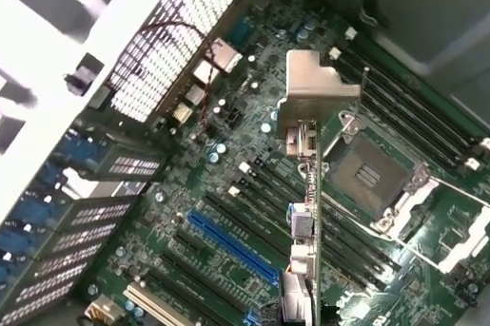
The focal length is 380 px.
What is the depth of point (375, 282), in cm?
32.1
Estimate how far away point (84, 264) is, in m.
0.305
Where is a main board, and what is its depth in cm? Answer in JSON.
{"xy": [197, 258], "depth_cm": 32.0}
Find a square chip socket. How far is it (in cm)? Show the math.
Position in the image: (364, 173)
Endpoints: (333, 147), (397, 199)
Apparent span = √((397 - 333)² + (199 - 147)²) = 82 px
Actual span ≈ 6.9 cm
Depth = focal length × actual span / apparent span = 380 × 6.9 / 82 = 32.0 cm
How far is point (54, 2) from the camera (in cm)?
29.2
